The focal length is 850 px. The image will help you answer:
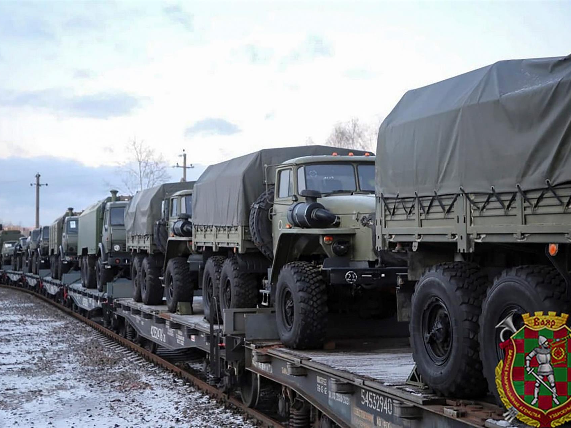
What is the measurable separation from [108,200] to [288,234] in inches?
643

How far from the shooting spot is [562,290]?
5.33m

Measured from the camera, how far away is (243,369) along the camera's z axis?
36.9 feet

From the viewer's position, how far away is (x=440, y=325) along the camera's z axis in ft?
21.8

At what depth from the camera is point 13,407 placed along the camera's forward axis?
448 inches

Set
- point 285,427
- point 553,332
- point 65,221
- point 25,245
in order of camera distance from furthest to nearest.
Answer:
point 25,245, point 65,221, point 285,427, point 553,332

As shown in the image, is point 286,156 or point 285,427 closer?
point 285,427

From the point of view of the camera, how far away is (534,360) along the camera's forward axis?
5.13m

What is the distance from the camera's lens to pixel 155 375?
14261mm

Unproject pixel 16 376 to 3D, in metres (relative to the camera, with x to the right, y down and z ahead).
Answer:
(-4.41, 2.67, 13.86)

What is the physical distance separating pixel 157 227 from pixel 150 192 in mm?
1625

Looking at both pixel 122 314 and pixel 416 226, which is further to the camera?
pixel 122 314

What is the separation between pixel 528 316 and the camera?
5176mm

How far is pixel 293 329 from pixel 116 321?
1149 centimetres

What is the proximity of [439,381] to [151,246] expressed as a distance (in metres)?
12.6

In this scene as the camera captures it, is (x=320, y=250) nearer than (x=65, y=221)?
Yes

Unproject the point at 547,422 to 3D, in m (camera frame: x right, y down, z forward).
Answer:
(1.57, 1.25, 5.10)

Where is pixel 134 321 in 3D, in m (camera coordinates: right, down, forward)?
(-3.13, 2.23, 17.59)

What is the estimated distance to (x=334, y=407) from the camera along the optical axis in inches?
311

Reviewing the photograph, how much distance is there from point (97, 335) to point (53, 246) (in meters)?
14.6

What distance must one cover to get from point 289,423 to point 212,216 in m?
4.94

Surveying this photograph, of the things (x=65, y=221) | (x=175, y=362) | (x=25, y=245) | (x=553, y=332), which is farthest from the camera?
(x=25, y=245)

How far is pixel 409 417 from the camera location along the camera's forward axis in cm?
626
